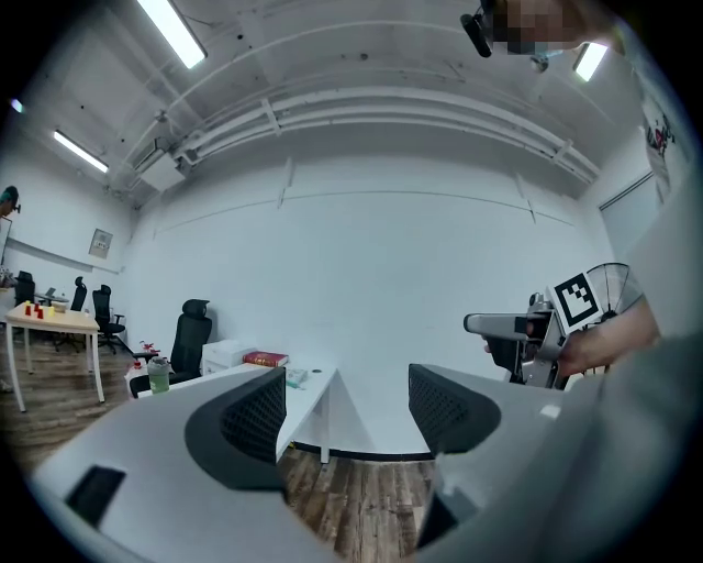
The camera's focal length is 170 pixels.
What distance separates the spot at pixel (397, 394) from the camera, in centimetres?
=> The spot at pixel (397, 394) sits about 101.4 cm away.
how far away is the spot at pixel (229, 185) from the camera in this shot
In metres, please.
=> Somewhere near 1.590 m.
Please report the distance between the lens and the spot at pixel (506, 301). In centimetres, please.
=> Approximately 102.5 cm.
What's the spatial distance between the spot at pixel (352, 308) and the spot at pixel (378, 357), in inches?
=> 15.3 in
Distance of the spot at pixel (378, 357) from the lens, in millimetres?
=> I'd estimate 1077 mm.
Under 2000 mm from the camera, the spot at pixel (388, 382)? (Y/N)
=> Y
